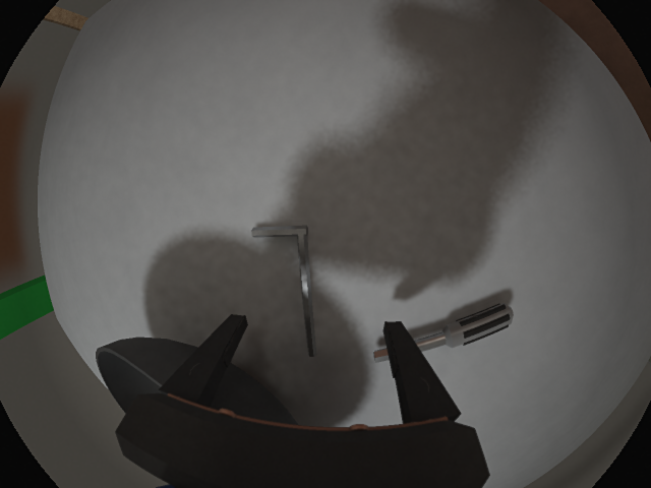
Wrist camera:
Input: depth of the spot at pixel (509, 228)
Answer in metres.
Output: 0.097
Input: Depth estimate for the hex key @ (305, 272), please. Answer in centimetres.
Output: 11.5
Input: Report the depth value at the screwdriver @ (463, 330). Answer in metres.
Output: 0.100
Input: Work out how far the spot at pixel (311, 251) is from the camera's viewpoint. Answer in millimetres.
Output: 117
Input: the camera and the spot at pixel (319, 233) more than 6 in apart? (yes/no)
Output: No.
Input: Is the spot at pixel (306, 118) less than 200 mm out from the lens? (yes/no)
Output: Yes.
